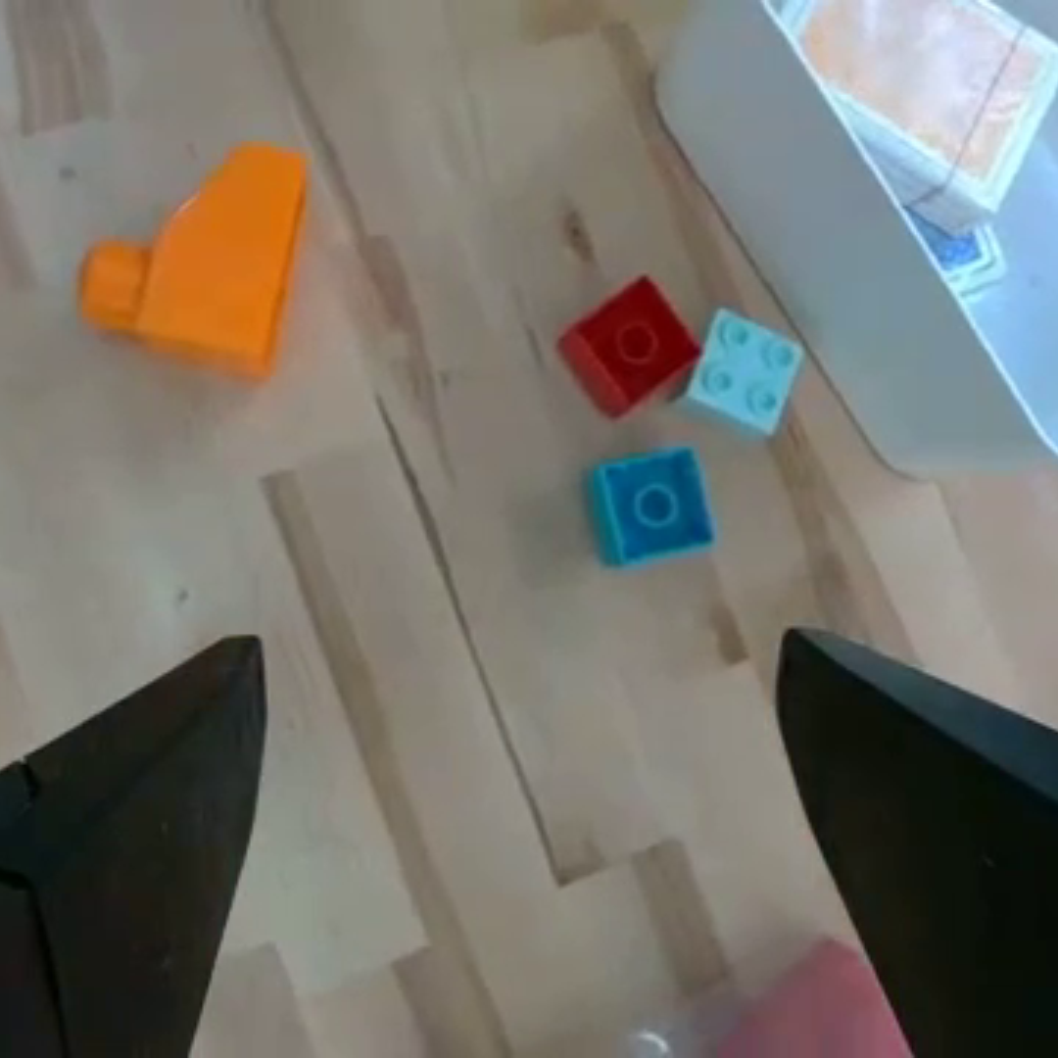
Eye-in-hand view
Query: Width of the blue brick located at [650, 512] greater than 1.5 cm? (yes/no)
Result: yes
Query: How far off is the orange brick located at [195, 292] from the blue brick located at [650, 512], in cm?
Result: It's about 15.2 cm.
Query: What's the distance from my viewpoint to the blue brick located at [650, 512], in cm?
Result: Looks like 30.1 cm.
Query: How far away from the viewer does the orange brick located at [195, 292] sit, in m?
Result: It's 0.275 m away.
